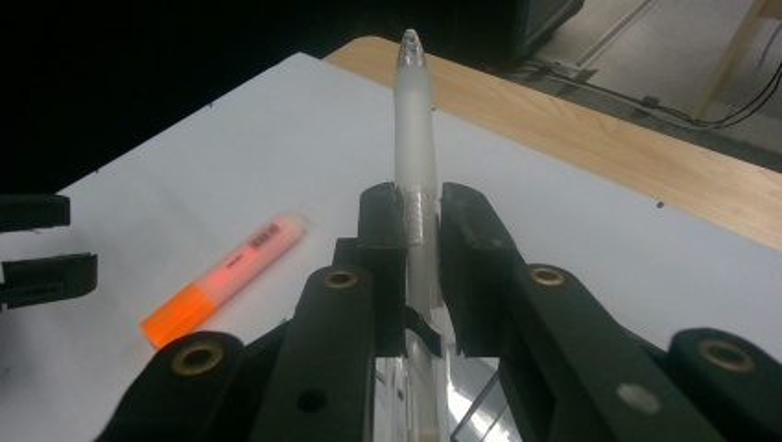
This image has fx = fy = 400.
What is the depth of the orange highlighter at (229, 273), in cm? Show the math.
True span: about 12.1 cm
Edge pixels: (149, 340), (300, 216)
Span in the image = sqrt((300 - 149)^2 + (340 - 216)^2) = 195 px
Depth = focal length * true span / span in the image = 400 * 12.1 / 195 = 24.8 cm
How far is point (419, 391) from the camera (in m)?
0.08
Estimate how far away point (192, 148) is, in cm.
37.7
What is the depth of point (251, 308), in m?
0.26
